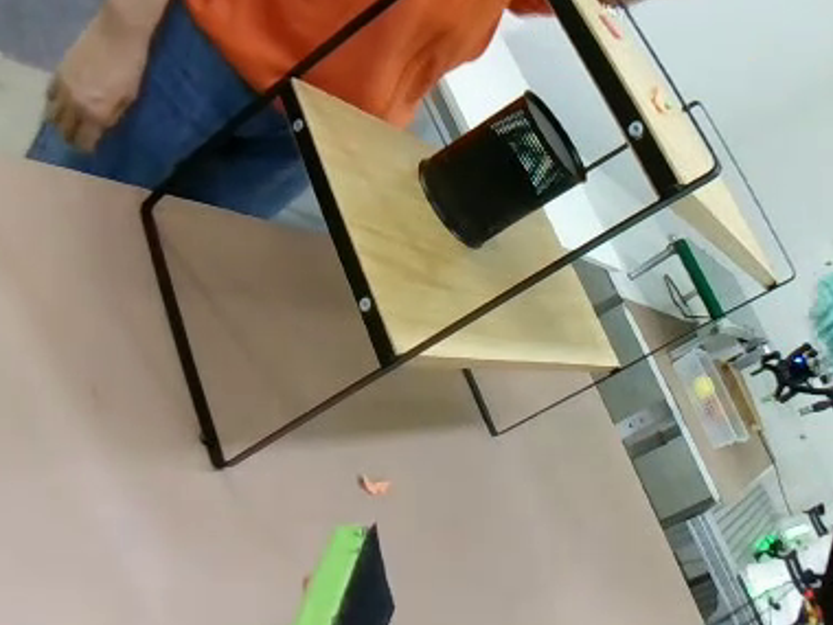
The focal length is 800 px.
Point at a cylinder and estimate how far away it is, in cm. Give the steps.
Pixel: (514, 163)
Edges: (437, 214), (563, 131)
Apparent size = sqrt((563 - 437)^2 + (214 - 131)^2) = 151 px
Real size: about 11.2 cm
Depth = focal length * real size / apparent size = 800 * 11.2 / 151 = 59.3 cm
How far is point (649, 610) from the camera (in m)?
1.06
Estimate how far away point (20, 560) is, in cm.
33.7
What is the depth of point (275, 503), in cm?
53.4
